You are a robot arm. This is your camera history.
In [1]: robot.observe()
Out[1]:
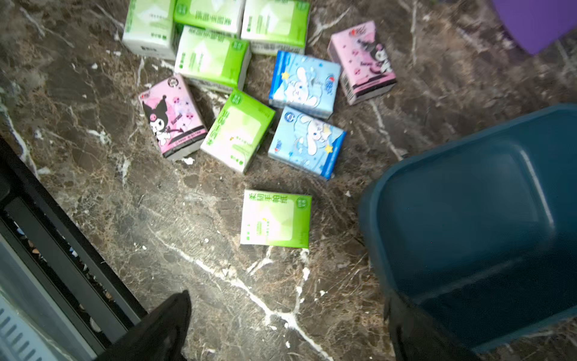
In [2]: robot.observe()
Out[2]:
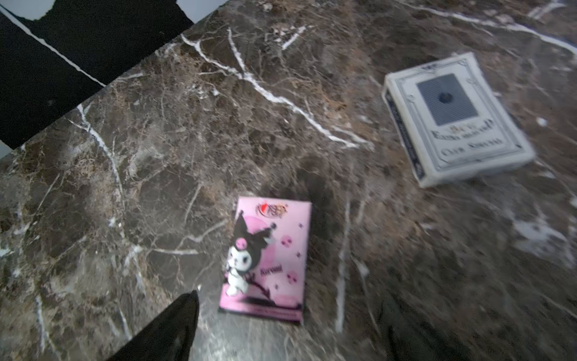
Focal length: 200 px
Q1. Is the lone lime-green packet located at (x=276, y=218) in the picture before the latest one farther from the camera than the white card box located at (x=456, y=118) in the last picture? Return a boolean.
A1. true

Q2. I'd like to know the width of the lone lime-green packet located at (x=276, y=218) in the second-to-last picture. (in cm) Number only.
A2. 7.2

